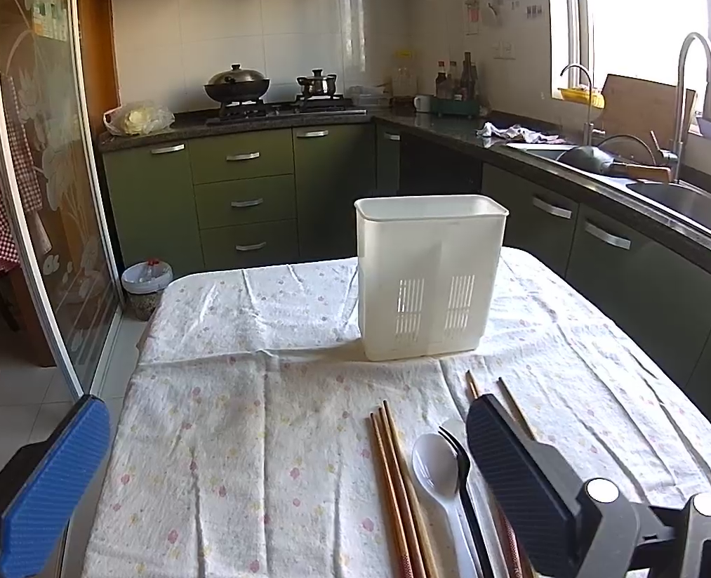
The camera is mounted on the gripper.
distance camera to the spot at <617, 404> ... 0.385 m.
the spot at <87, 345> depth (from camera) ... 1.351 m.
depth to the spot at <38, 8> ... 0.924 m.
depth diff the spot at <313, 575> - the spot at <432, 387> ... -0.174 m.
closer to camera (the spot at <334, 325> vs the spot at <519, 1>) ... The spot at <334, 325>.
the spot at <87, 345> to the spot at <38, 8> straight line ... 1.247 m.
